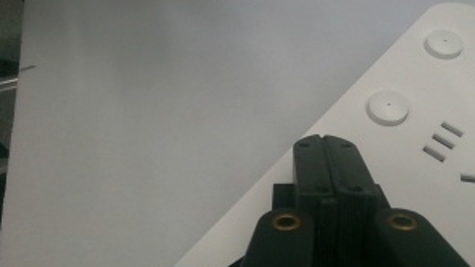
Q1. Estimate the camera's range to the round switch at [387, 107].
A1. About 5.0 inches.

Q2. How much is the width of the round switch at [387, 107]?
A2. About 0.6 inches.

